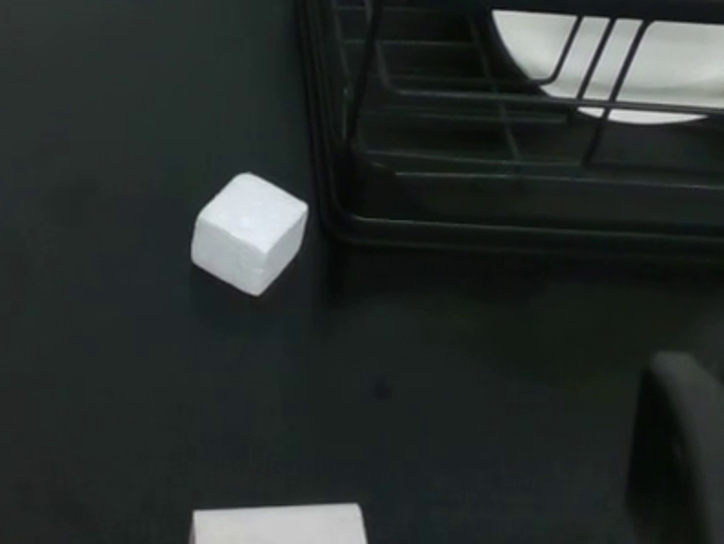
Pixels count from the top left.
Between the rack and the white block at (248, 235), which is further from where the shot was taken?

The rack

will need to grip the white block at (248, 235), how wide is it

Around 1.7 inches

